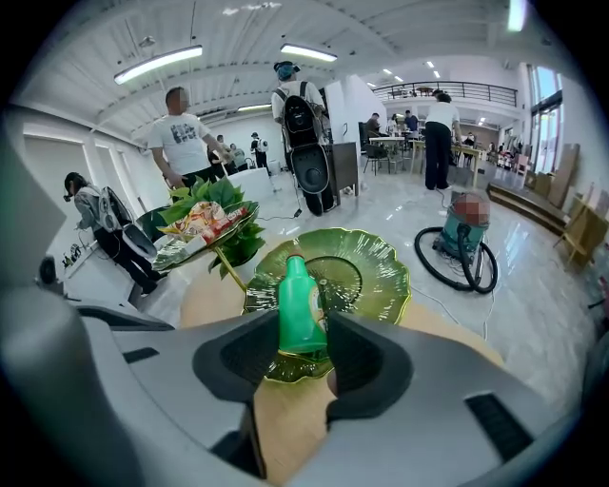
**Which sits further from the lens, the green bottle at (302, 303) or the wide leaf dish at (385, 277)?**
wide leaf dish

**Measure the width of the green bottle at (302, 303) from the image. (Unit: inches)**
1.3

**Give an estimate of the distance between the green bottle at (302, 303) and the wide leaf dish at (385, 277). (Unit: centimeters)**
11.4

